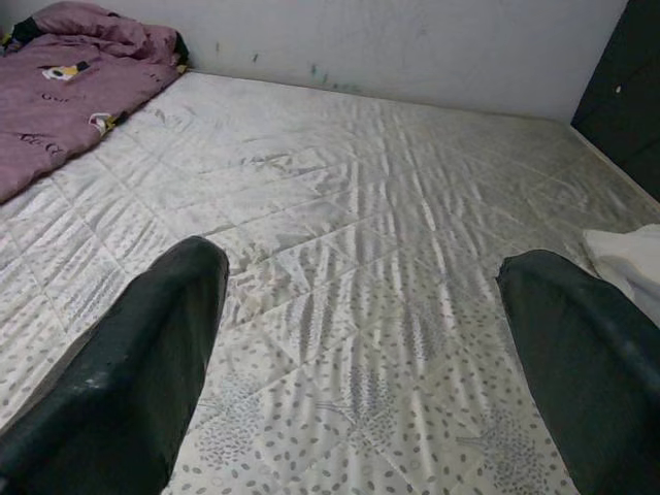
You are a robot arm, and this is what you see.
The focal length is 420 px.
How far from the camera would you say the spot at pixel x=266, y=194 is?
31.9 inches.
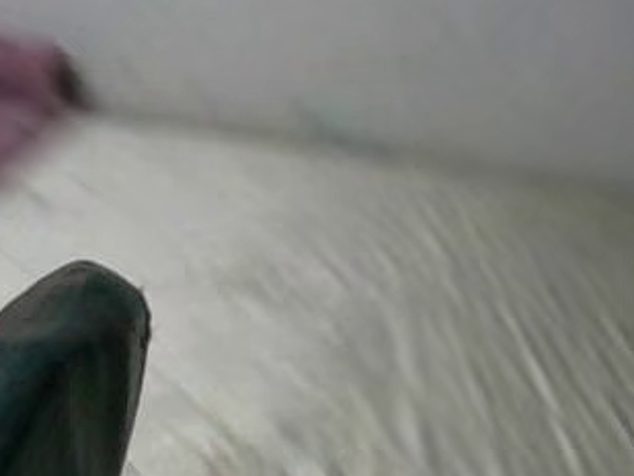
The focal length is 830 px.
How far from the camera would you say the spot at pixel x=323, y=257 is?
43.2 inches.
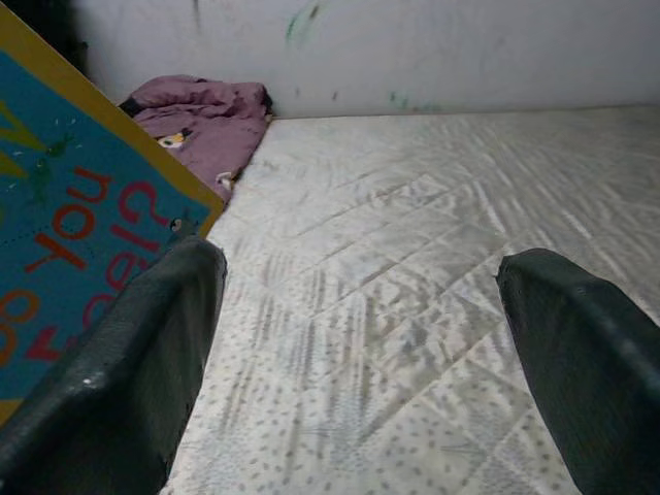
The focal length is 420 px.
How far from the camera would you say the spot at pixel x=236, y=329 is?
24.1 inches.
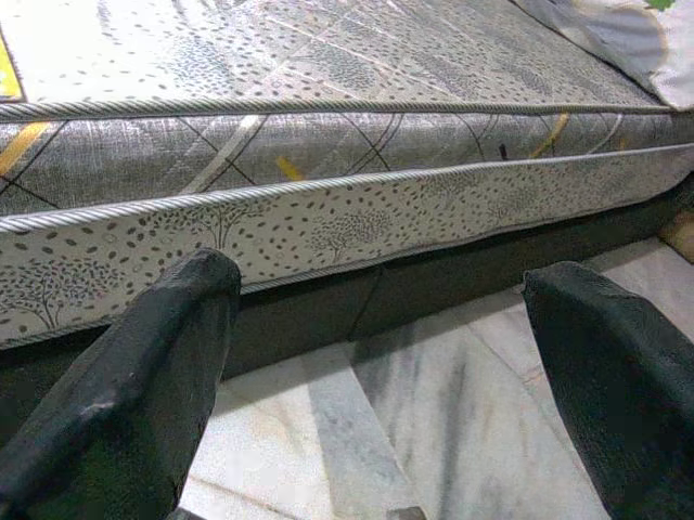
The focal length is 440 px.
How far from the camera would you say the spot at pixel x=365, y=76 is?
18.9 inches.
